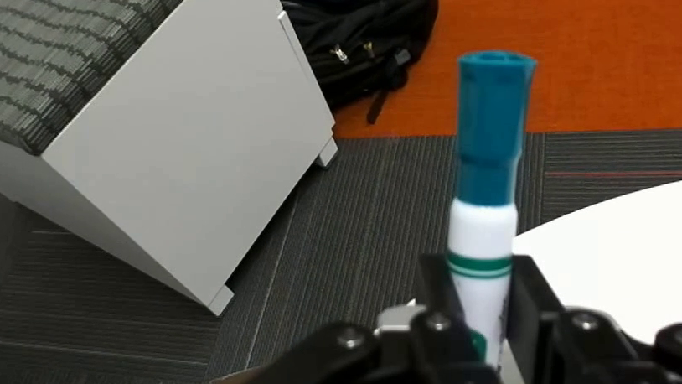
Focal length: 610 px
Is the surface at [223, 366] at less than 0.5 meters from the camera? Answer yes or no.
No
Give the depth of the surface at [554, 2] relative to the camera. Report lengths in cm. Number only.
139.3
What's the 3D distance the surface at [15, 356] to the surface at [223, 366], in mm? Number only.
442
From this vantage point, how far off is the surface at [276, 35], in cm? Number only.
105.4
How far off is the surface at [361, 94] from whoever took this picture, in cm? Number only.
135.6
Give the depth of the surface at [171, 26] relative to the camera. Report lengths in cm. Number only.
87.4
